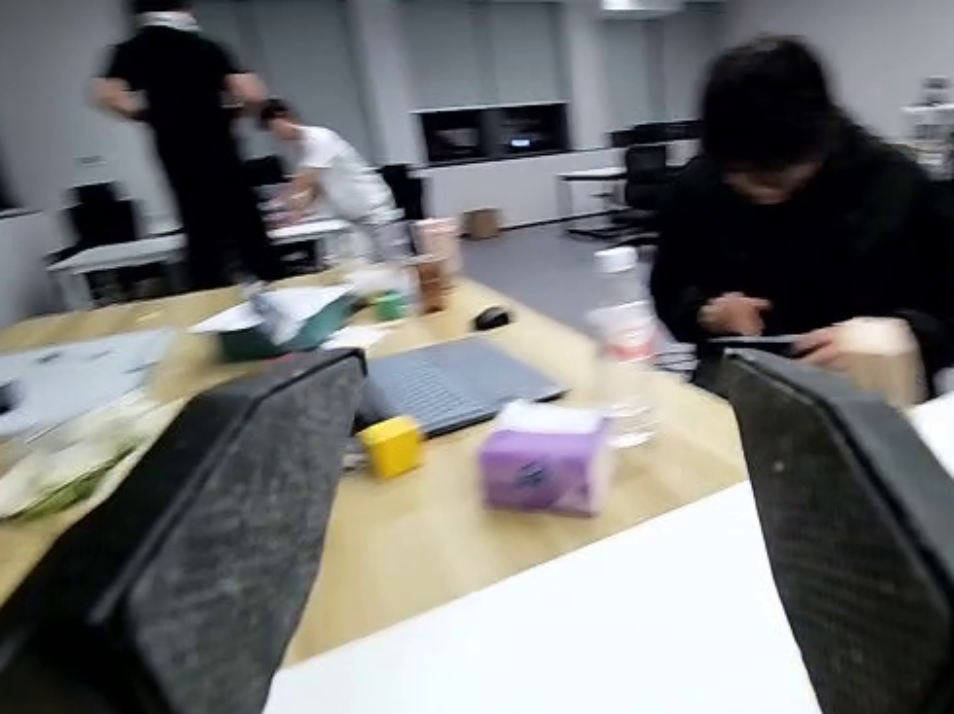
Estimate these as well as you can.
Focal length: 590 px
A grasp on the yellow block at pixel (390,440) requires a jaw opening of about 5.4 cm.
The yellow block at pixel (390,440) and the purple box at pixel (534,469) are 17.2 cm apart.
